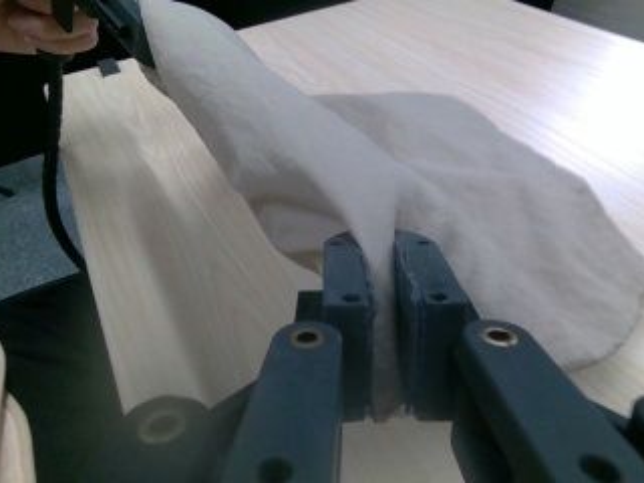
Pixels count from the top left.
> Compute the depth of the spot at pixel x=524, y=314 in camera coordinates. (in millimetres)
220 mm
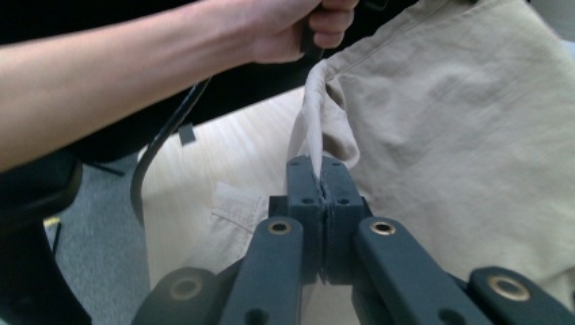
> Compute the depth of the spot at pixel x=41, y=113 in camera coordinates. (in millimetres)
211 mm
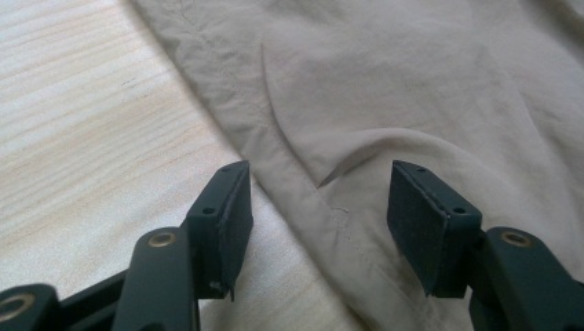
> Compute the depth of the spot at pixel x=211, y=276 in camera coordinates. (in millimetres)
72 mm
